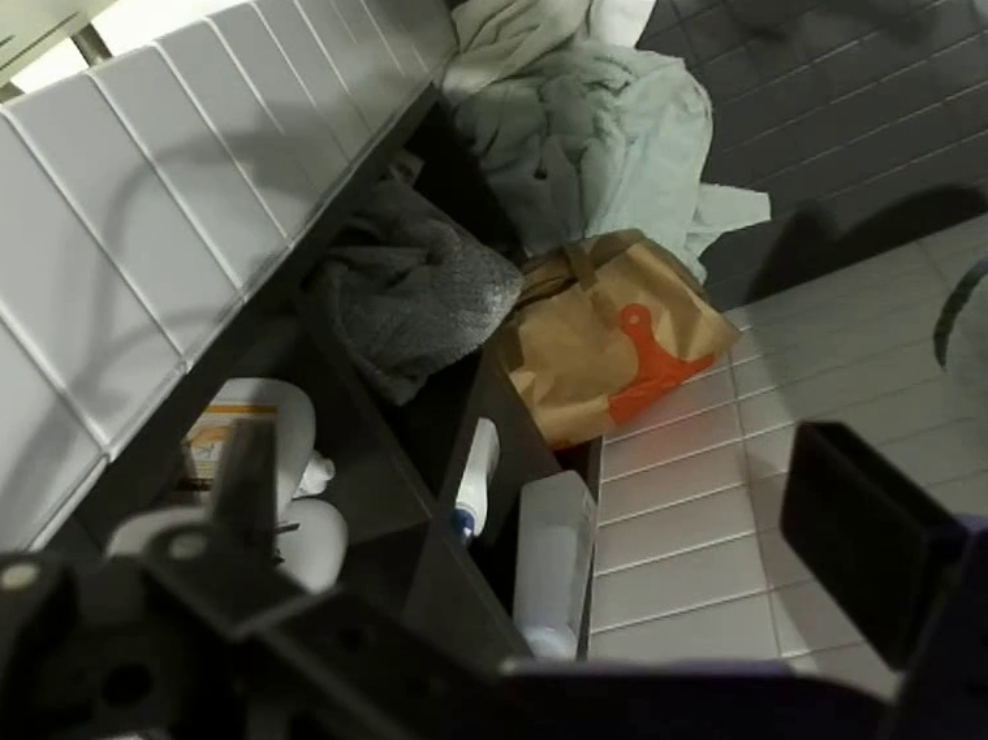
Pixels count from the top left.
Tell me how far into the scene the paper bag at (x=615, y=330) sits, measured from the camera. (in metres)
approximately 0.941 metres
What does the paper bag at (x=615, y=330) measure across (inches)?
approximately 8.0 inches
